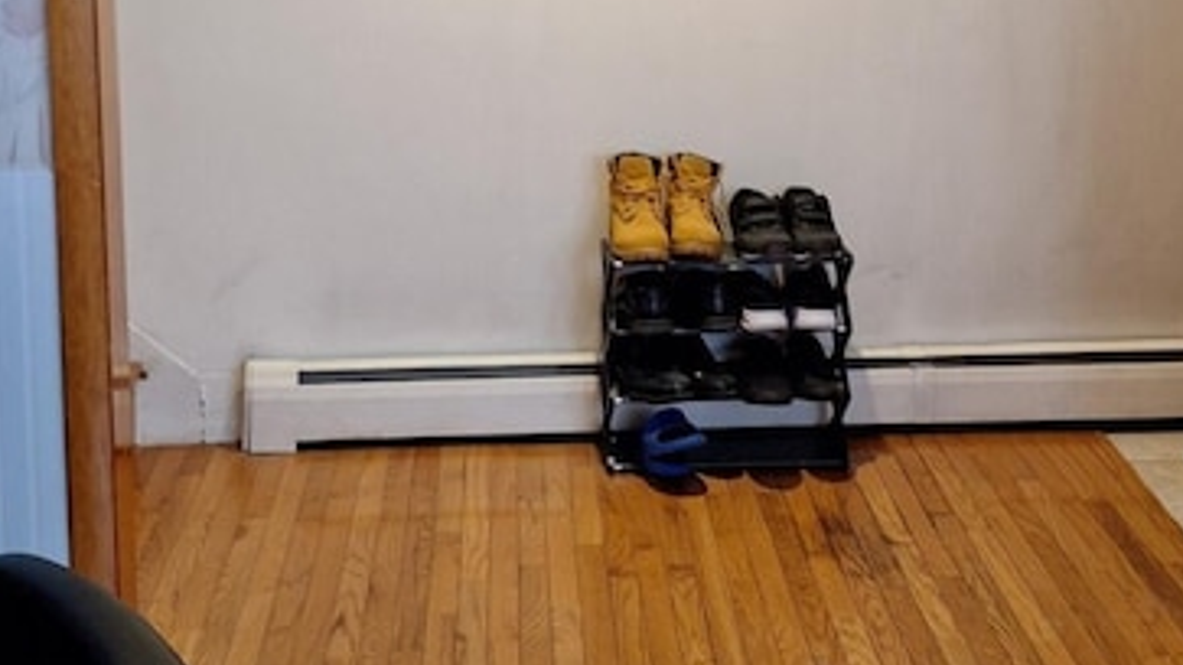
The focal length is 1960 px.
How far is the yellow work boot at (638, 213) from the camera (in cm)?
400.8
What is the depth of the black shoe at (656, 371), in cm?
409.0
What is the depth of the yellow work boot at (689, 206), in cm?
403.5
